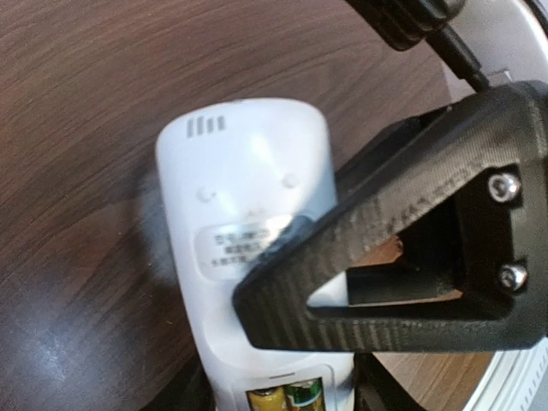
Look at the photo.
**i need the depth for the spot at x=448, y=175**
1.9 in

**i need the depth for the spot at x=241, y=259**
2.4 in

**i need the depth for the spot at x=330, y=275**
2.2 in

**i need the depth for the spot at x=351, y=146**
7.2 in

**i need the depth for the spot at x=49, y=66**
5.2 in

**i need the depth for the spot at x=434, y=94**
8.9 in

